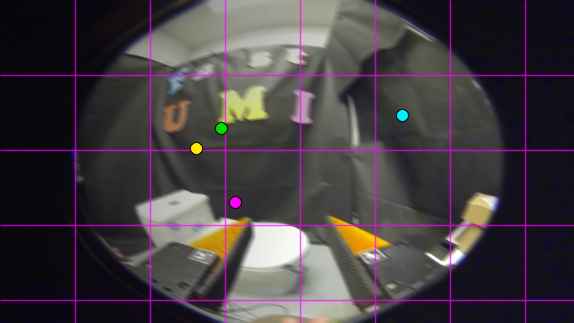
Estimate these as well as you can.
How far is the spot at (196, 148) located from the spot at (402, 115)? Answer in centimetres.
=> 146.1 cm.
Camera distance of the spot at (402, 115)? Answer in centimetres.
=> 51.1 cm.
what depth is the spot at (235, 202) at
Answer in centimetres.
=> 112.6 cm.
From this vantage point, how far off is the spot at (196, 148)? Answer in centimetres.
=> 103.8 cm.
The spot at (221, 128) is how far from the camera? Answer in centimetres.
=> 103.4 cm.
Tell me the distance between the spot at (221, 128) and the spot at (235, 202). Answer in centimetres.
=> 71.4 cm.
